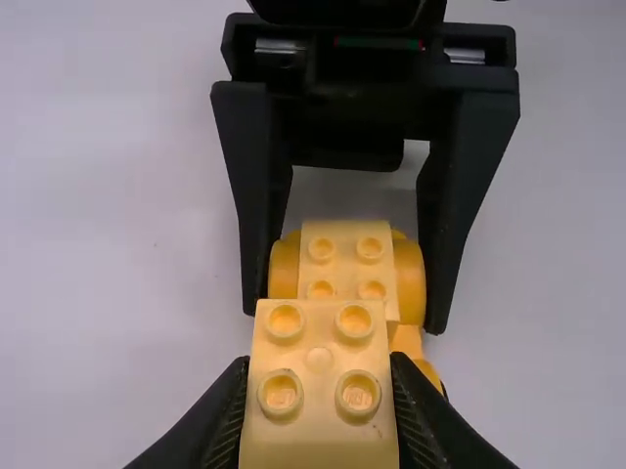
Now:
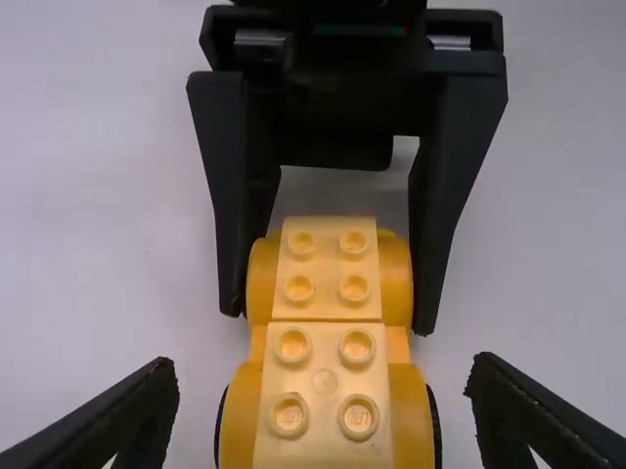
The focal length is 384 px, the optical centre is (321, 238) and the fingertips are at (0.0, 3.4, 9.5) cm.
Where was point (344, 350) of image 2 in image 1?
[340, 325]
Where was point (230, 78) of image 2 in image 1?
[254, 89]
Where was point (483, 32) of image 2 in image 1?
[497, 47]
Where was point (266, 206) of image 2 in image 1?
[280, 207]
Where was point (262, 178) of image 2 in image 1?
[280, 182]
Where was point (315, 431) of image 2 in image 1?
[309, 410]
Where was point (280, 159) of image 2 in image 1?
[293, 160]
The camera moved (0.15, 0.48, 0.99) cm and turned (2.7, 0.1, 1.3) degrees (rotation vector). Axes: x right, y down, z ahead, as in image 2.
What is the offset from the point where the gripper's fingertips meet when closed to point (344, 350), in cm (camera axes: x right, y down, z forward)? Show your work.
Same point in image 1: (340, 325)
Lens distortion: small
Corrected for the turn = (340, 325) rotated by (-2.7, -0.1, -1.3) degrees = (342, 344)
Disparity in y = 344 - 350 = -6 px, too small to triangulate
Depth by eye ≈ 9.8 cm
Right of the camera = (x - centre x) * depth / focal length = (344 - 321) * 9.8 / 384 = 0.6 cm
Down from the camera = (y - centre y) * depth / focal length = (350 - 238) * 9.8 / 384 = 2.9 cm
From the fingertips = (right, down, depth) - fingertips = (0.6, 2.9, 9.8) - (0.0, 3.4, 9.5) = (0.6, -0.5, 0.3) cm
Is that point where the fingertips would close? maybe
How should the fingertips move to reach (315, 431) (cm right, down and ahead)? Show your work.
Same point in image 1: (309, 410)
Lens distortion: small
Corrected for the turn = (309, 410) rotated by (-2.7, -0.1, -1.3) degrees = (312, 432)
Disparity in x = 312 - 315 = -3 px, too small to triangulate
Depth by eye ≈ 8.9 cm
Right of the camera = (x - centre x) * depth / focal length = (315 - 321) * 8.9 / 384 = -0.1 cm
Down from the camera = (y - centre y) * depth / focal length = (431 - 238) * 8.9 / 384 = 4.5 cm
From the fingertips = (right, down, depth) - fingertips = (-0.1, 4.5, 8.9) - (0.0, 3.4, 9.5) = (-0.1, 1.1, -0.6) cm
Is that point where the fingertips would close? yes
